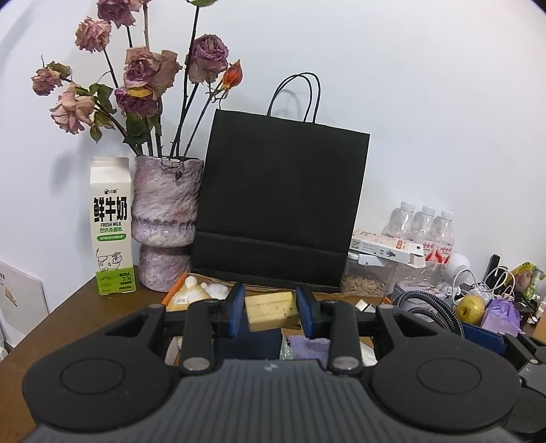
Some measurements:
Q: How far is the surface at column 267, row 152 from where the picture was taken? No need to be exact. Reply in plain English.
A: It's about 38 cm away.
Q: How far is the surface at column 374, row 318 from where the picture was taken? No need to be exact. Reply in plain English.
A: It's about 10 cm away.
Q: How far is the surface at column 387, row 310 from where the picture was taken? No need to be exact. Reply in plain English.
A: It's about 9 cm away.
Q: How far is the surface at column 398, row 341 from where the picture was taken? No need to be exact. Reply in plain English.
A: It's about 7 cm away.
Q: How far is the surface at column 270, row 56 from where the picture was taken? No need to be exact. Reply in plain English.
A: It's about 43 cm away.
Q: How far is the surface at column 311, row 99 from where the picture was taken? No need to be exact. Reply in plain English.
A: It's about 46 cm away.
